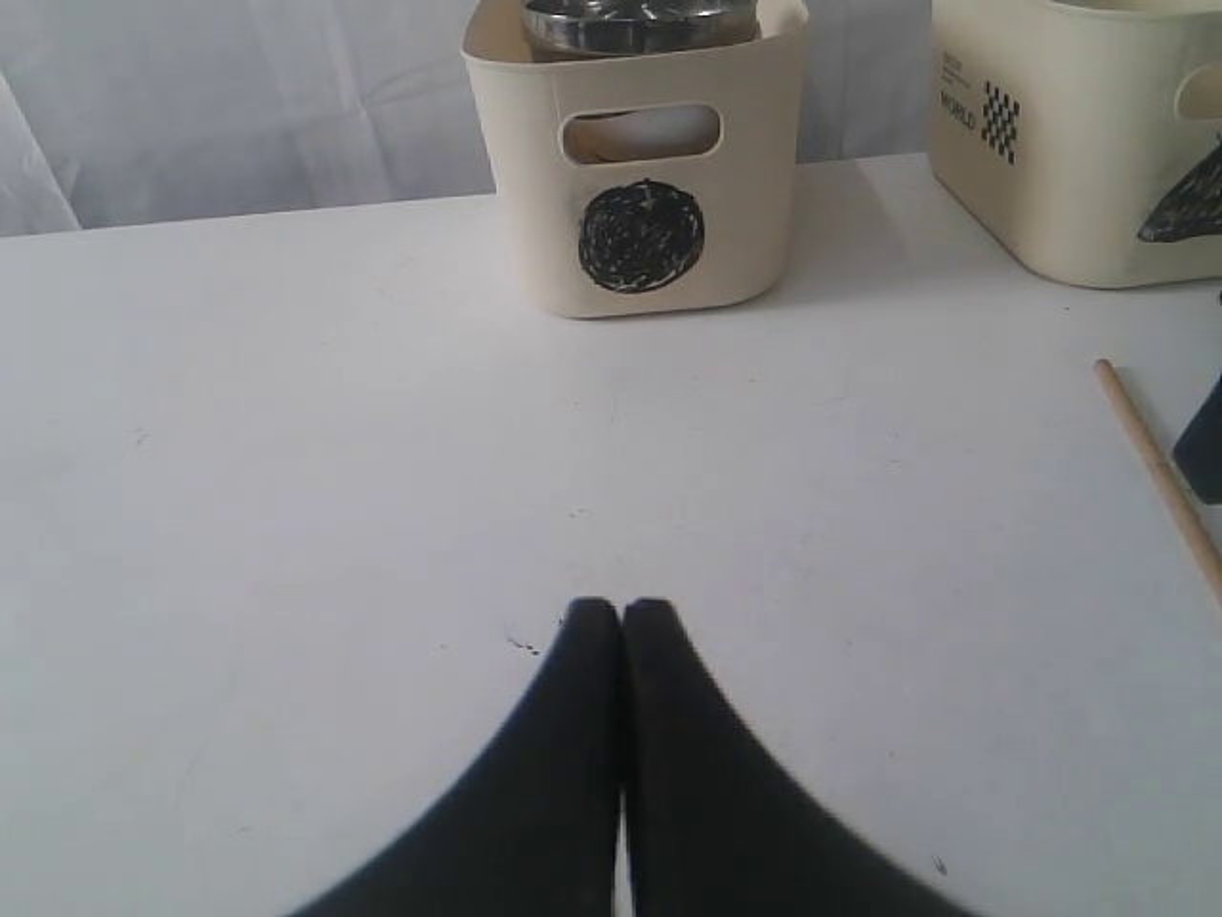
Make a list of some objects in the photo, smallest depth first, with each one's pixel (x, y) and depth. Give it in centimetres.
- wooden stick: [1186, 518], 35.7 cm
- beige plastic bin: [1085, 138], 45.8 cm
- beige plastic bin: [709, 230], 48.9 cm

